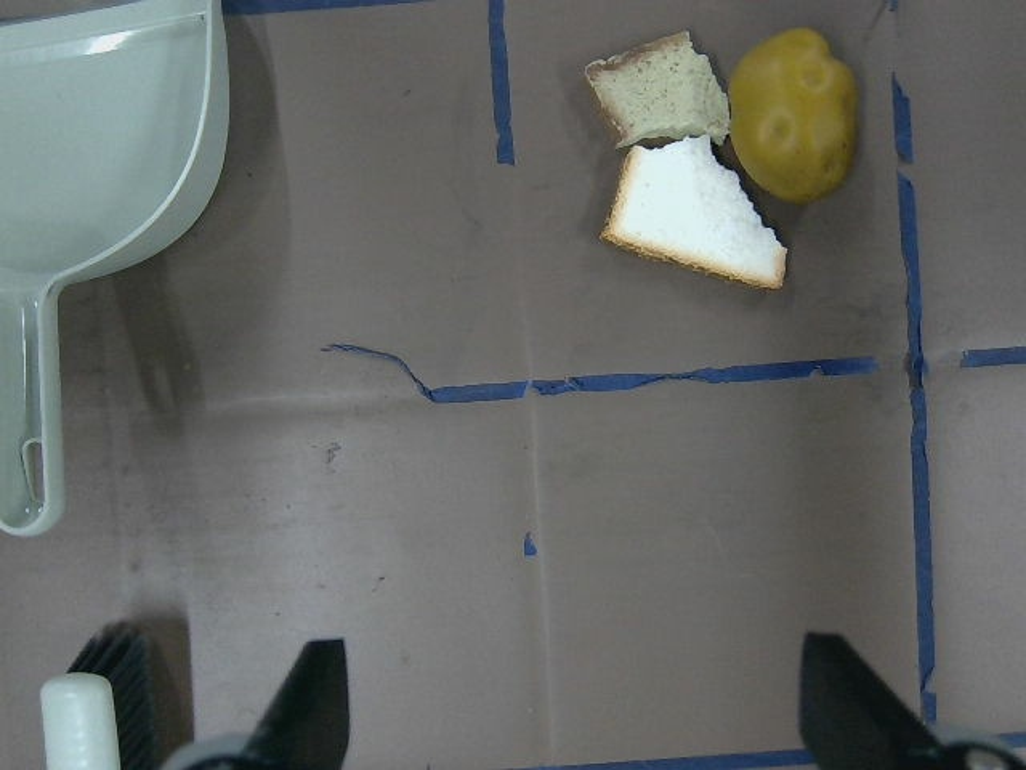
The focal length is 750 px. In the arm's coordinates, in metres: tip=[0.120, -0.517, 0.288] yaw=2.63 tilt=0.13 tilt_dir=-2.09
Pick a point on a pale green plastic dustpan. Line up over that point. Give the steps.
Pale green plastic dustpan: pixel (113, 92)
Going straight down, the gripper lands at: (538, 490)
Error right in the image: about -0.245 m
Error up in the image: about 0.243 m
Image right, in the arm's axes = (cos(yaw), sin(yaw)) = (cos(2.63), sin(2.63)) = (-0.872, 0.490)
Image up, in the arm's axes = (-sin(yaw), cos(yaw)) = (-0.490, -0.872)
Move = error right * image right + error up * image up = -0.245 * (-0.872, 0.490) + 0.243 * (-0.490, -0.872) = (0.095, -0.332) m
New position = tip + move = (0.120, -0.517) + (0.095, -0.332) = (0.215, -0.849) m
Length of the move = sqrt(0.095^2 + (-0.332)^2) = 0.345 m
Already lined up (within 0.02 m)? 0.345 >= 0.02, so no
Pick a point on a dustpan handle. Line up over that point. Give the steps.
Dustpan handle: pixel (29, 377)
Going straight down, the gripper lands at: (538, 490)
Error right in the image: about -0.260 m
Error up in the image: about 0.073 m
Image right, in the arm's axes = (cos(yaw), sin(yaw)) = (cos(2.63), sin(2.63)) = (-0.872, 0.490)
Image up, in the arm's axes = (-sin(yaw), cos(yaw)) = (-0.490, -0.872)
Move = error right * image right + error up * image up = -0.260 * (-0.872, 0.490) + 0.073 * (-0.490, -0.872) = (0.191, -0.191) m
New position = tip + move = (0.120, -0.517) + (0.191, -0.191) = (0.311, -0.708) m
Length of the move = sqrt(0.191^2 + (-0.191)^2) = 0.270 m
Already lined up (within 0.02 m)? 0.270 >= 0.02, so no
